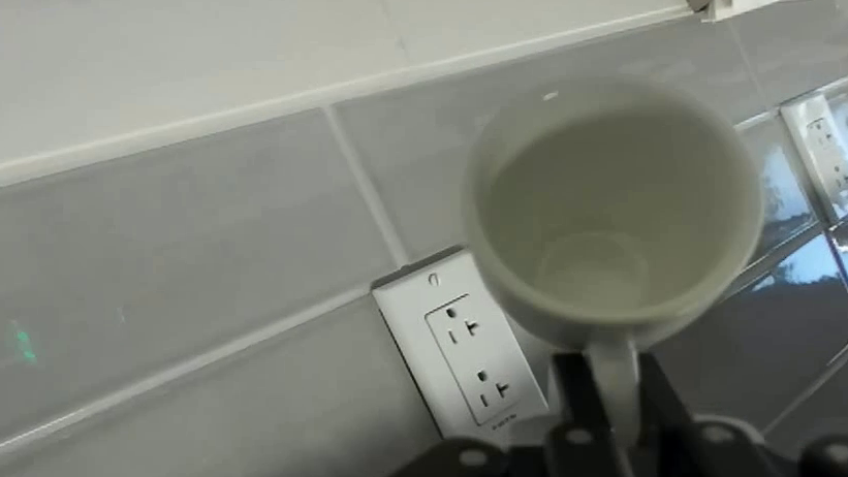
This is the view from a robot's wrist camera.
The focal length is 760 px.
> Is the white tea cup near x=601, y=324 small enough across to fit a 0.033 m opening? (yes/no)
no
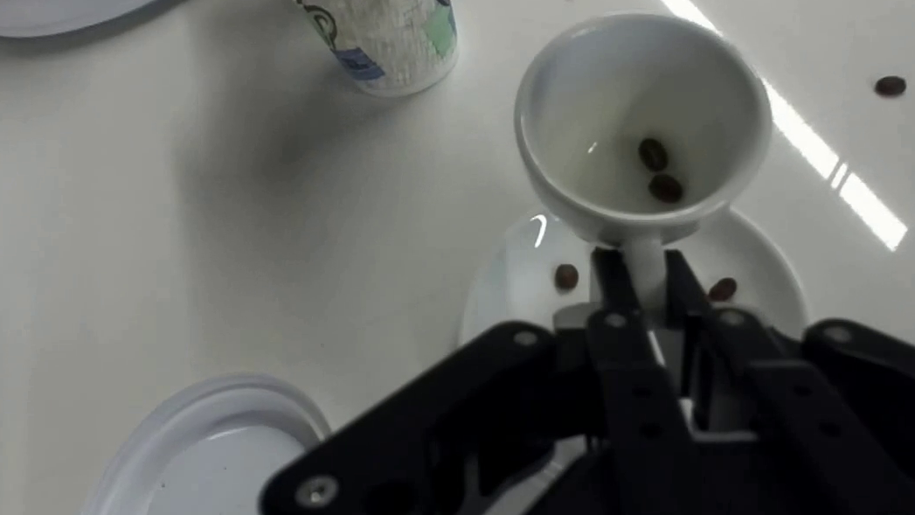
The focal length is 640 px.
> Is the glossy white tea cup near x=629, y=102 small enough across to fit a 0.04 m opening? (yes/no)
no
